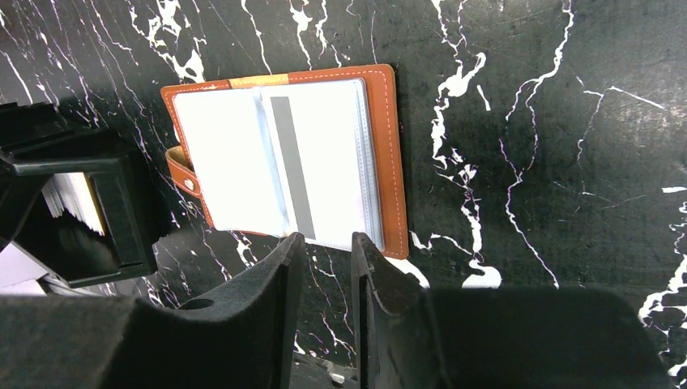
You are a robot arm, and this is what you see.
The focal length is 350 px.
point column 616, row 57 z-depth	12 cm
point column 151, row 194 camera range	32 cm
range point column 151, row 194 to point column 515, row 345	34 cm
depth separation point column 515, row 345 to point column 659, row 235	10 cm
distant one of point column 591, row 78, point column 412, row 78	point column 412, row 78
point column 501, row 254 depth estimate	17 cm
